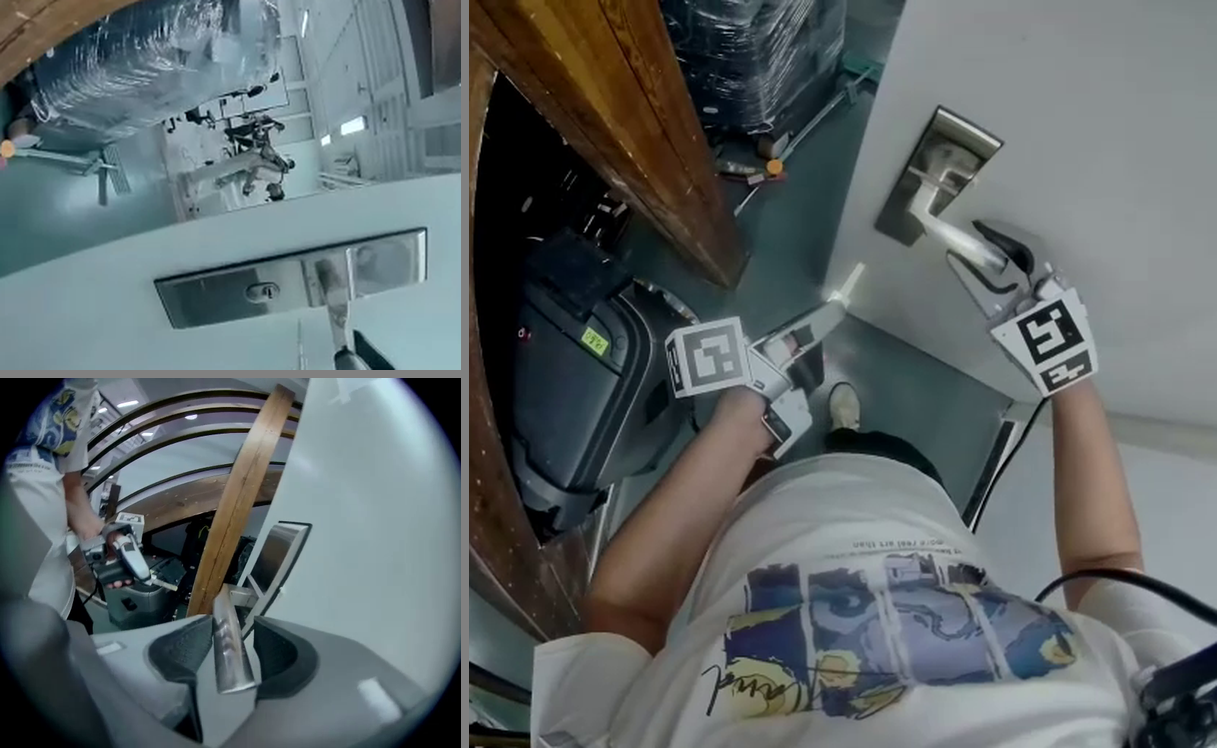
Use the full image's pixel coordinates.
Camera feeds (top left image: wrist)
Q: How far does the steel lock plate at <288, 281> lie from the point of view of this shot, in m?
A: It's 0.245 meters away.
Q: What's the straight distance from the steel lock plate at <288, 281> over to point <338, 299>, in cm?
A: About 6.7 centimeters, straight-line.
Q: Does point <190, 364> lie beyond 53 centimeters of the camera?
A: No
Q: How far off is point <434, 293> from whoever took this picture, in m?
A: The camera is 0.214 meters from point <434, 293>.
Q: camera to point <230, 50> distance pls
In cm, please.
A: I'd estimate 75.4 centimeters.
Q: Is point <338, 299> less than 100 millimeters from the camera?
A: No
